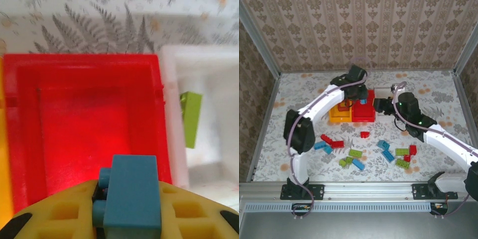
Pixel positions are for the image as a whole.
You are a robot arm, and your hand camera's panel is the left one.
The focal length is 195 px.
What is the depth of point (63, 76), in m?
0.16
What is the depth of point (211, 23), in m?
0.27
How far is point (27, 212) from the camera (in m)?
0.06
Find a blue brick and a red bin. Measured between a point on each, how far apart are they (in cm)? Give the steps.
Blue brick: at (130, 196), depth ≈ 6.9 cm
Red bin: at (85, 69), depth ≈ 15.2 cm
Gap across the image ≈ 7.4 cm
Depth gap = 15.2 - 6.9 = 8.3 cm
Distance = √(gap across the image² + depth gap²) = √(7.4² + 8.3²) = 11.1 cm
